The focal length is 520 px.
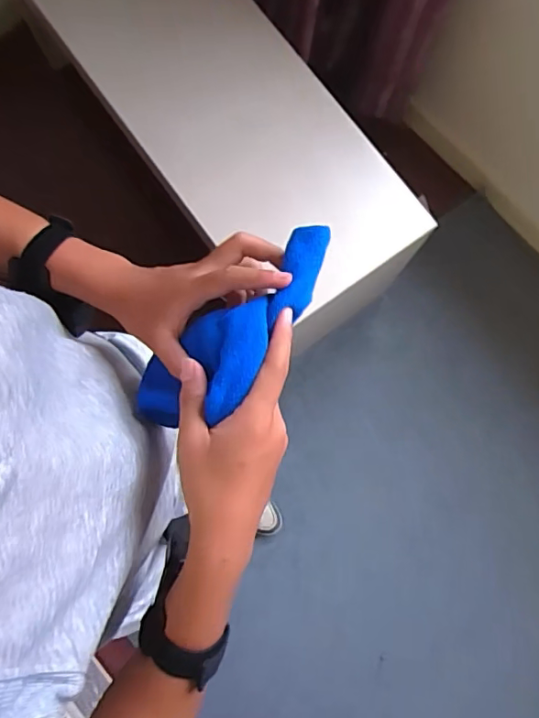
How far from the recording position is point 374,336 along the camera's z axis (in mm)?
1599

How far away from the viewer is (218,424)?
1.193ft

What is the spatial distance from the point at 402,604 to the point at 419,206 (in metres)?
1.090

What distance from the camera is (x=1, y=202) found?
0.454 meters

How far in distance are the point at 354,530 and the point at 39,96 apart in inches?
68.31

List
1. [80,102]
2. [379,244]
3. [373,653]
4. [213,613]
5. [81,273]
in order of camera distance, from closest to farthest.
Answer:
[213,613], [81,273], [379,244], [373,653], [80,102]

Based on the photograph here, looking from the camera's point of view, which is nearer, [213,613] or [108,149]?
[213,613]

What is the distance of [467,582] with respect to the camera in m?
1.519

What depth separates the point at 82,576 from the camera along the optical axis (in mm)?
311

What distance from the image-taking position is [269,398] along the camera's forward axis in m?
0.360

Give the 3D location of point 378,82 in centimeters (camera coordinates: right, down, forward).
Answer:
(32.6, -83.0, 156.6)

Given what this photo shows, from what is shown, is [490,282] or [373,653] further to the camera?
[490,282]

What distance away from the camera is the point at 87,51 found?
1465mm

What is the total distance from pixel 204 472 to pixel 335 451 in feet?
4.182

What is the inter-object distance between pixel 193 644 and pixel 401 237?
0.922 m

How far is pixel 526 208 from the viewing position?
1.583 meters

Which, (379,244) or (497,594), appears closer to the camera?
(379,244)

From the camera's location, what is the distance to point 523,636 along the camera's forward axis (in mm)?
1462

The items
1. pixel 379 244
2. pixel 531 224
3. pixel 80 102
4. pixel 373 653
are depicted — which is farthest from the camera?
pixel 80 102

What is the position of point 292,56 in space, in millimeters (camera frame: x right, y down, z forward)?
(55, -711, 1223)

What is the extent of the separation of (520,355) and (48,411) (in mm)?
1638

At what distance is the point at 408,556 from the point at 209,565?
134.5 cm

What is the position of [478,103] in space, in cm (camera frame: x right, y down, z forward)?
(59.4, -72.4, 148.0)
